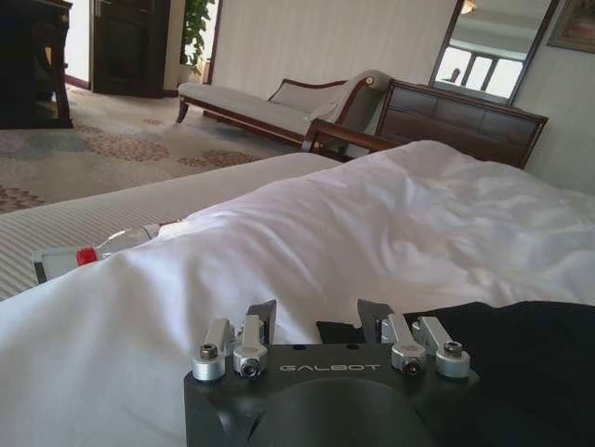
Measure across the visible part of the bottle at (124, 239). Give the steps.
Physical size ≈ 12.0 cm
Opposite edges: (77, 259), (161, 225)
Size in the image = sqrt((161 - 77)^2 + (259 - 225)^2) = 91 px
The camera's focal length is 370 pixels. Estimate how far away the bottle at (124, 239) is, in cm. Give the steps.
Depth = focal length * physical size / size in the image = 370 * 12.0 / 91 = 48.8 cm
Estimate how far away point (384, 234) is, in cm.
45.9
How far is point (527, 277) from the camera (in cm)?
45.2
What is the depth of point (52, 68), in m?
2.401
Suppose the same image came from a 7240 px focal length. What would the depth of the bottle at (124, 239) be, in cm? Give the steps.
Depth = focal length * physical size / size in the image = 7240 * 12.0 / 91 = 954.7 cm
